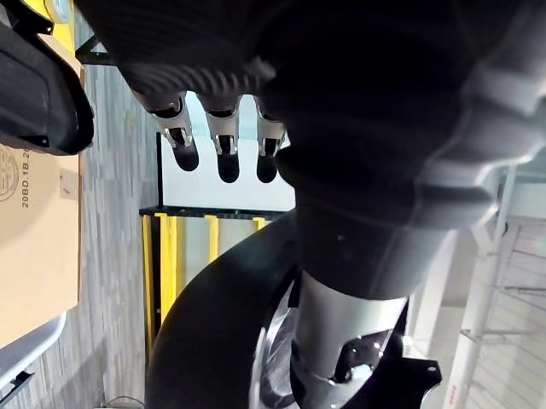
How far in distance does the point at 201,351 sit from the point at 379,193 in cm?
10.0

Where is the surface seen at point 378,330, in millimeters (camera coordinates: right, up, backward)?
(38, -45, -100)

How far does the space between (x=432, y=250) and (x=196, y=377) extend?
0.106 meters

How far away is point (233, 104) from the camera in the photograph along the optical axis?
0.131m

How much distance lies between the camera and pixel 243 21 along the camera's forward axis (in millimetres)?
51

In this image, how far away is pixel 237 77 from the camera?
0.211 ft

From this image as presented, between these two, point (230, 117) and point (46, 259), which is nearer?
point (230, 117)

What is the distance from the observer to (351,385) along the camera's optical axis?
0.366ft

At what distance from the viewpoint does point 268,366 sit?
0.420ft

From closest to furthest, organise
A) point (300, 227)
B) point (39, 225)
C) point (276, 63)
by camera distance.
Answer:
point (276, 63) < point (300, 227) < point (39, 225)

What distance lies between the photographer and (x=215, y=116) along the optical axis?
0.144 metres

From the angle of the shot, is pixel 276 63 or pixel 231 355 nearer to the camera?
pixel 276 63

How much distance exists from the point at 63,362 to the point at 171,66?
4.833ft

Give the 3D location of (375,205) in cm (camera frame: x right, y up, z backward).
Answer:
(2.2, 0.2, -6.0)

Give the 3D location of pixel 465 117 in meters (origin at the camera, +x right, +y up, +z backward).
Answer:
(0.034, 0.018, -0.048)

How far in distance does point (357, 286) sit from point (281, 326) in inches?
3.14

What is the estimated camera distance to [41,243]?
31.0cm

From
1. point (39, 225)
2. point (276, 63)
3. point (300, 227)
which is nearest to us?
point (276, 63)

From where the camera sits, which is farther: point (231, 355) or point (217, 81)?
point (231, 355)

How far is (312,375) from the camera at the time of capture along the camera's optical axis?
0.360ft

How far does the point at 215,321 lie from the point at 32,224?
1.038 ft

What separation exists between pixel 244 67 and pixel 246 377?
113mm

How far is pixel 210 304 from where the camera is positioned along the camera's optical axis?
0.383 feet
